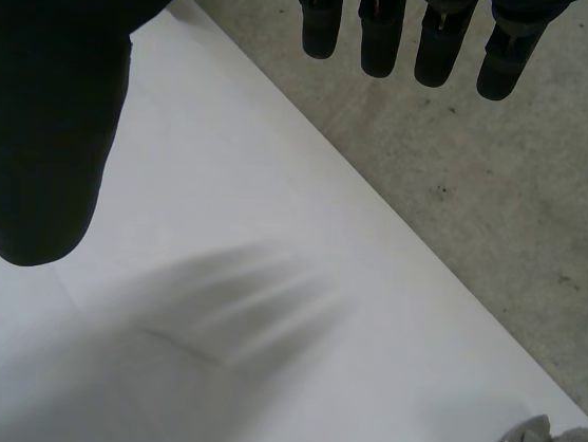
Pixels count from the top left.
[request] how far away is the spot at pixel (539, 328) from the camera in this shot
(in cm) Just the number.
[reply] 57.7
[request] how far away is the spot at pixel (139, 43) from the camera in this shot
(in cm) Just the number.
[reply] 47.3
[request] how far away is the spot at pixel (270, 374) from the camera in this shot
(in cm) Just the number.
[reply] 23.5
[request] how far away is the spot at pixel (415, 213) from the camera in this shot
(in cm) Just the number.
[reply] 65.1
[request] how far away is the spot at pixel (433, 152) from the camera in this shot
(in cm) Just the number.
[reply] 62.9
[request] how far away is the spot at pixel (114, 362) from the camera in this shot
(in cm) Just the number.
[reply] 18.3
